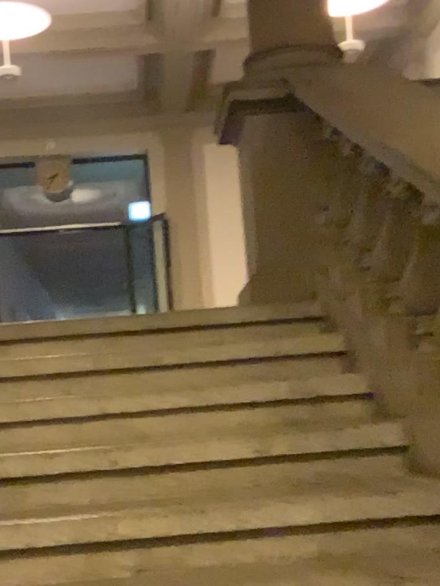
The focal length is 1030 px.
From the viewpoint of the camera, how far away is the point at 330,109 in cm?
354

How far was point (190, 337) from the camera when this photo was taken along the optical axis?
360cm

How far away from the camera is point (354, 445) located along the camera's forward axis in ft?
9.22

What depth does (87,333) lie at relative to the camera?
3626 millimetres

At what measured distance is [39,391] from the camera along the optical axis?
3181mm

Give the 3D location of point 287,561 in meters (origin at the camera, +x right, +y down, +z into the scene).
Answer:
(0.15, 0.60, 2.28)

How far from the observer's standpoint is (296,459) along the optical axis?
109 inches

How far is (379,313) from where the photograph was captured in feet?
10.7

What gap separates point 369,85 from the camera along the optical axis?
348 cm

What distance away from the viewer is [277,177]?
419 centimetres
